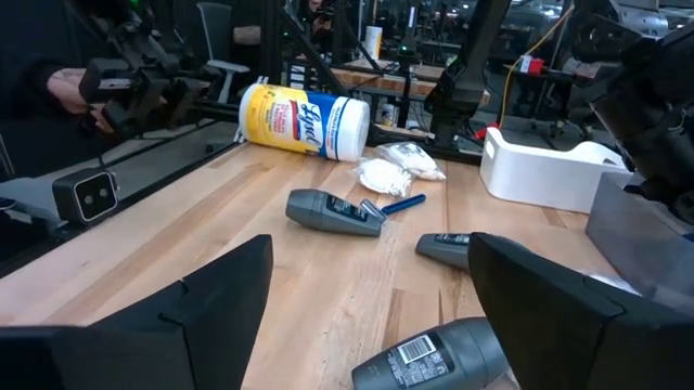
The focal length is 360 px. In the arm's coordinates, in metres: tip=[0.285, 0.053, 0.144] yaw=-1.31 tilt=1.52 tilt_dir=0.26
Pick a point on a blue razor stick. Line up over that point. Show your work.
Blue razor stick: at (406, 204)
Where the gripper would land: below the image
Offset right in the image ≈ 0.082 m
Offset up in the image ≈ 0.348 m
Image right, in the arm's axes = (cos(yaw), sin(yaw)) = (cos(-1.31), sin(-1.31)) = (0.258, -0.966)
Image up, in the arm's axes = (-sin(yaw), cos(yaw)) = (0.966, 0.258)
Move = offset right × image right + offset up × image up = 0.082 × (0.258, -0.966) + 0.348 × (0.966, 0.258) = (0.357, 0.011) m
New position = tip + move = (0.285, 0.053) + (0.357, 0.011) = (0.642, 0.064) m
Length of the move = √(0.357² + 0.011²) = 0.357 m
Lined up before moving (within 0.02 m)? 0.357 ≥ 0.02, so no
